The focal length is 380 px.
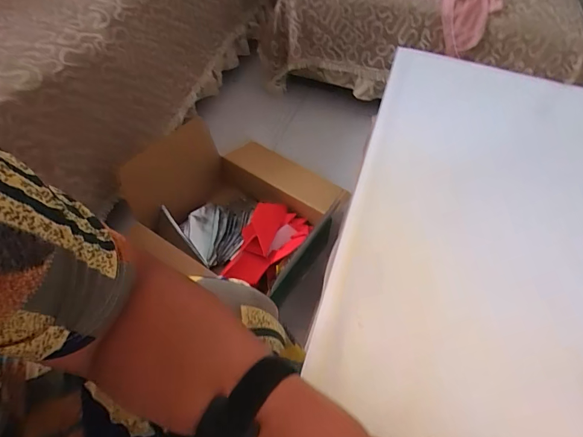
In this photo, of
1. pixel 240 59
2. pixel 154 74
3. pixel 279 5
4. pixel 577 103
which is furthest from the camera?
pixel 240 59

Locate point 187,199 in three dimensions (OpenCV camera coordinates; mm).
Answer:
(-273, -53, 1026)

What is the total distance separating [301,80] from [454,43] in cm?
57.0

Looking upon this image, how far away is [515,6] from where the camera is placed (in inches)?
36.21

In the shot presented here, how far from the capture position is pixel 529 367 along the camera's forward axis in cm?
36.4

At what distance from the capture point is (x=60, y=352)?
269mm

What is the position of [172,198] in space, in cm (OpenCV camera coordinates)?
(-31.5, -5.6, 103.1)

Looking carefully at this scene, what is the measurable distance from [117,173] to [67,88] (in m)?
0.20

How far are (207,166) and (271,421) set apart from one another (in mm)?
796

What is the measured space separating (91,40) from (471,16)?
879 millimetres

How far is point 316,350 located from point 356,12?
104.1 cm

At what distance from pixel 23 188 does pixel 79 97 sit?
60.5 cm

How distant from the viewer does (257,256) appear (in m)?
0.80

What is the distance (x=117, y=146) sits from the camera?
0.83m

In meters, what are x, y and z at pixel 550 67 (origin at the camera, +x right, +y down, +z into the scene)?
(0.694, -0.406, 0.932)

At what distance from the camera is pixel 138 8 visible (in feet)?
2.78

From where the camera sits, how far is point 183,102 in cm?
108.4

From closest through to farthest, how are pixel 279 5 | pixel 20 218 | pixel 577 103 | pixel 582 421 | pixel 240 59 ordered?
1. pixel 20 218
2. pixel 582 421
3. pixel 577 103
4. pixel 279 5
5. pixel 240 59

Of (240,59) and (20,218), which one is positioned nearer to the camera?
(20,218)

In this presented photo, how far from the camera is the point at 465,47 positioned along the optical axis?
962 mm

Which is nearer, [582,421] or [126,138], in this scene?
[582,421]

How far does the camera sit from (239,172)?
95.5 centimetres

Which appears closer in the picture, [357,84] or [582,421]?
[582,421]
